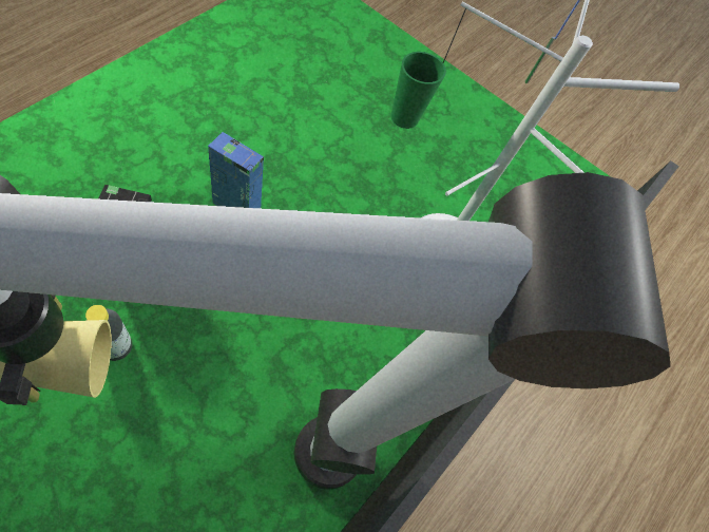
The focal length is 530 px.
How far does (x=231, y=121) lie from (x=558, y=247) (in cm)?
101.8

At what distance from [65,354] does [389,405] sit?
353 mm

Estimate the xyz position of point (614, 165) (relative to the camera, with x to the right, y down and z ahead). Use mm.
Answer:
(1212, -473, 2620)

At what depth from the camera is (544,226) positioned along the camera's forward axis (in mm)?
288

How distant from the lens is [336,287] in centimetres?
29.3

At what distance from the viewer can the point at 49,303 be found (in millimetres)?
477

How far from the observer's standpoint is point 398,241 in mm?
293

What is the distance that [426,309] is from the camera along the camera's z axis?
292mm

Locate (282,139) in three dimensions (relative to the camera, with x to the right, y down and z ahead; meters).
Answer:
(-0.161, -0.279, 1.174)

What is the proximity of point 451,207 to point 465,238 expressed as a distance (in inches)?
35.36

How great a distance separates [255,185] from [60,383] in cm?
50.9

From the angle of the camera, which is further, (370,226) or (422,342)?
(422,342)

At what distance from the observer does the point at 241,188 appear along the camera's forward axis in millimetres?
960

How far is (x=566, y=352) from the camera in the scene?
0.913 feet

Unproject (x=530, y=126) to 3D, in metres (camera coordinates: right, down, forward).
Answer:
(0.249, -0.200, 0.788)

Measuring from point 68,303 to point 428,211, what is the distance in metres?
0.733

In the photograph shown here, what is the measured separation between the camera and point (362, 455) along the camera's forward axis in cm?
67.5

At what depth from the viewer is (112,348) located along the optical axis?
835mm

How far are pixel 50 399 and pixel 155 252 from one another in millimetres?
696
